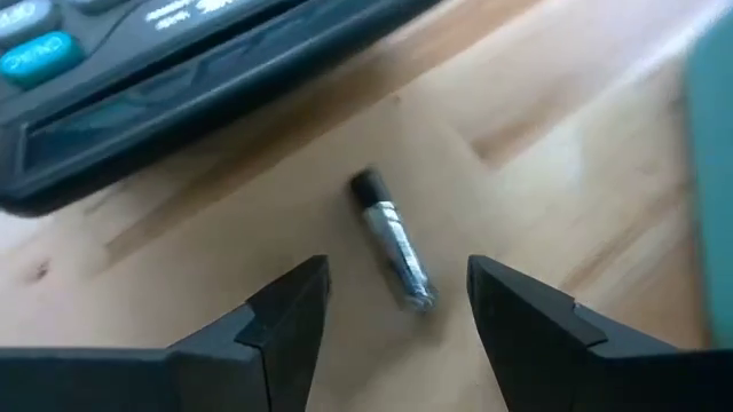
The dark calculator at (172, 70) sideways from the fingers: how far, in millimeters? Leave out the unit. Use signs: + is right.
-57
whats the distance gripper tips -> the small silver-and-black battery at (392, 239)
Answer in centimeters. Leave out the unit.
1
